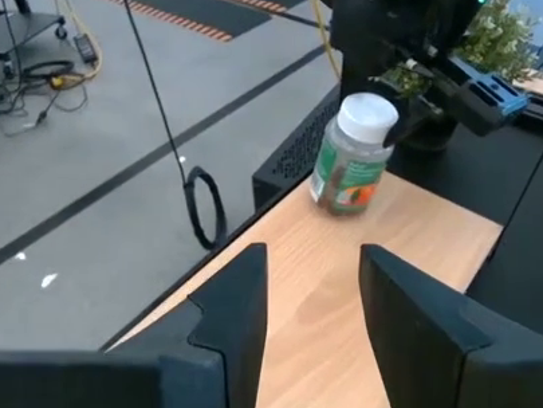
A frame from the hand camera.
I'd like the distance from the camera to point (219, 308). Use cm. Answer in a sentence.
I'd say 7.2 centimeters.
how far is it the white-capped bottle located at (354, 153) to point (164, 309)
Use cm. Tell me briefly.
Looks like 21.1 centimeters.
Depth order question: does point (540, 258) come after the white-capped bottle located at (354, 153) going away from the camera? Answer yes or no.
yes
What's the depth to point (284, 93), in cm? Tell me briefly.
Approximately 224.9 centimeters.
is point (327, 345) closer than 60 centimeters to the camera
Answer yes or no.
yes
depth from camera for point (220, 188)
Use cm. Tell me briefly.
Estimated at 176.0 centimeters.
